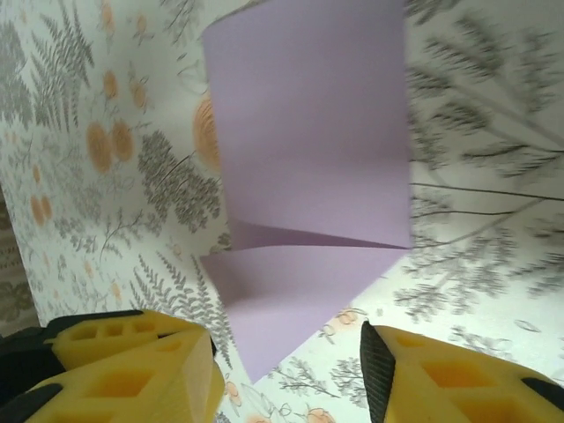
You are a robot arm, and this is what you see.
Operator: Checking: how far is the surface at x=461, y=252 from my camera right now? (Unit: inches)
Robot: 4.6
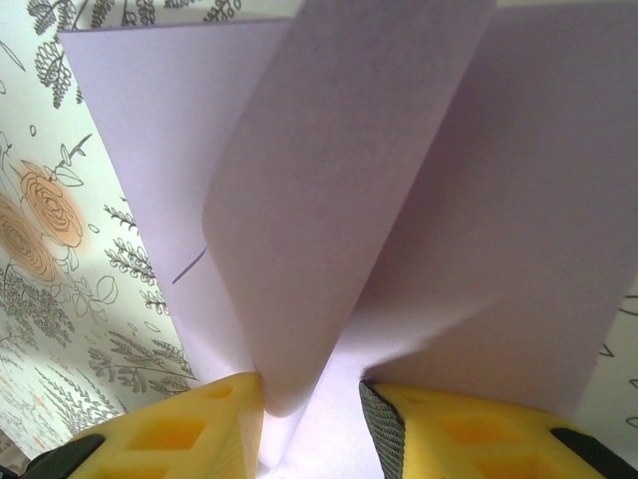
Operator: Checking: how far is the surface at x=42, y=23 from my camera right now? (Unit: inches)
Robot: 3.2
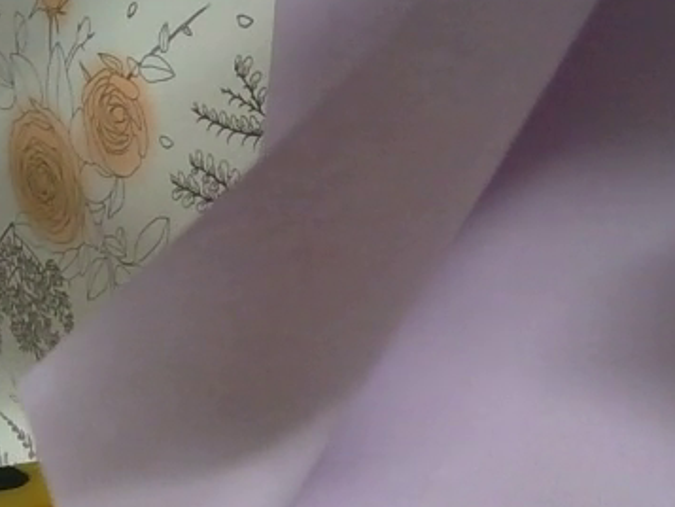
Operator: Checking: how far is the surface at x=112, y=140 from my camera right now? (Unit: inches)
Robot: 7.3
